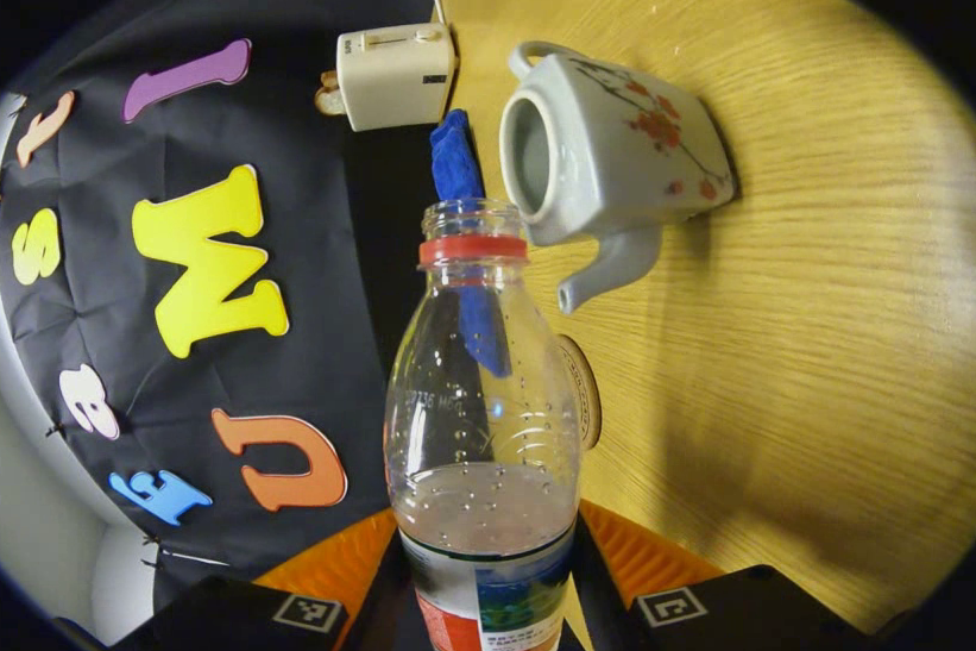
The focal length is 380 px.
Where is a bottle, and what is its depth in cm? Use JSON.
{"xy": [482, 427], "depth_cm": 9.0}
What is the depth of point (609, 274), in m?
0.108
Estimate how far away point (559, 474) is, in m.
0.098
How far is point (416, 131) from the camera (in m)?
0.539
